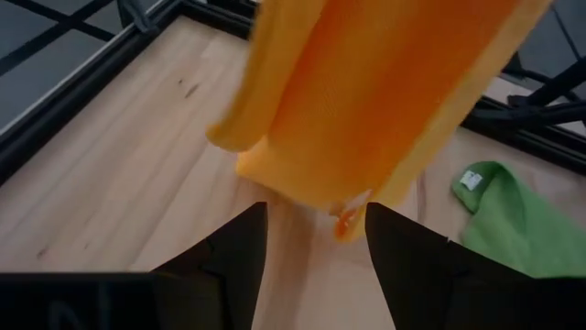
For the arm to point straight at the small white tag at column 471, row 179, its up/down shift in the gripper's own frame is 0.09m down.
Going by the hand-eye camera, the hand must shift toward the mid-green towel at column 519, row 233 down.
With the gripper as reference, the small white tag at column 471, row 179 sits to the right.
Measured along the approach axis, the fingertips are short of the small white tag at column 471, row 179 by 0.25m.
